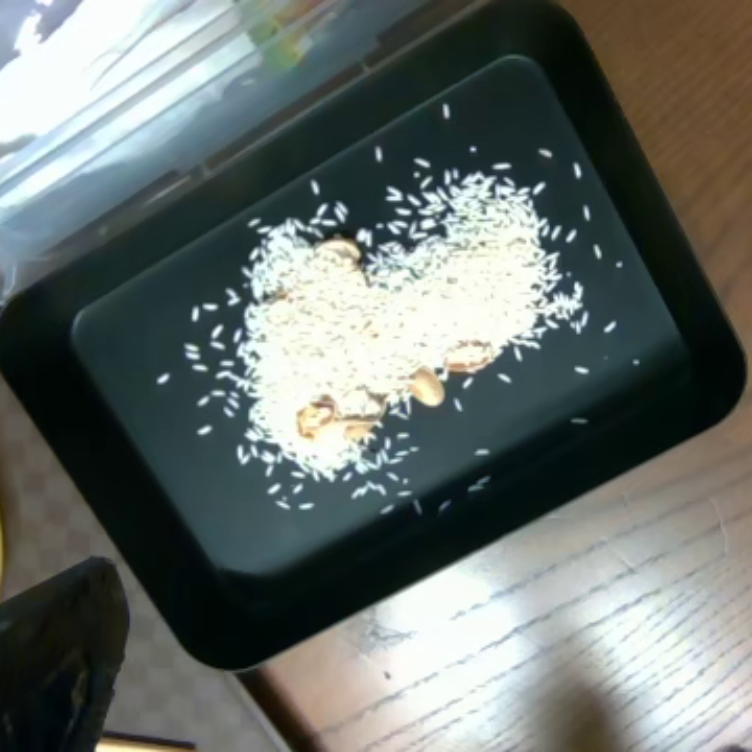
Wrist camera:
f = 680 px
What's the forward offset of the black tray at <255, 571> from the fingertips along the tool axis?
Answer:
0.189m
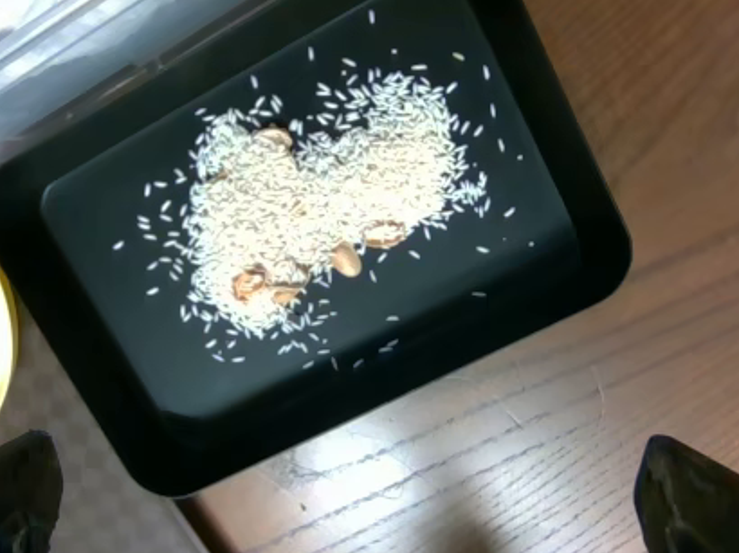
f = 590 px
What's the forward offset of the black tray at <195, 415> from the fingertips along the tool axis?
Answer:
0.196m
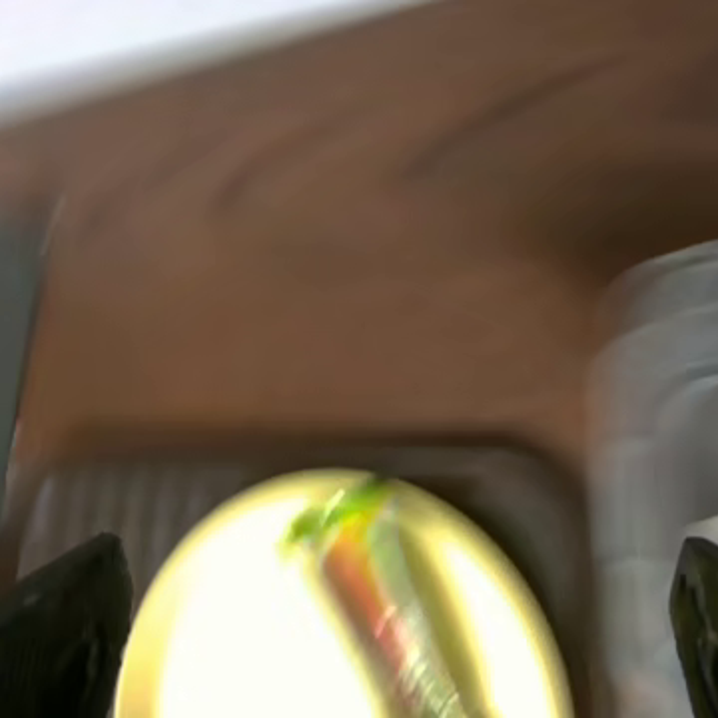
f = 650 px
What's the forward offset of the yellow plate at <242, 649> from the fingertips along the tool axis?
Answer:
0.126m
